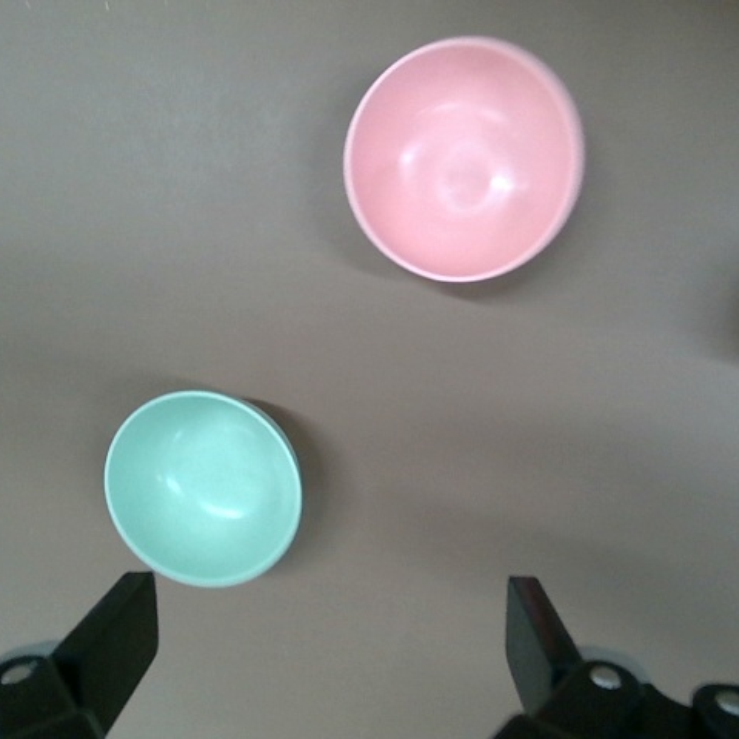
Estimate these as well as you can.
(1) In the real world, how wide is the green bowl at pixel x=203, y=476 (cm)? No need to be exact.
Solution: 13 centimeters.
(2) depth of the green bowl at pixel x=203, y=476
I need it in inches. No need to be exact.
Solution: 18 inches.
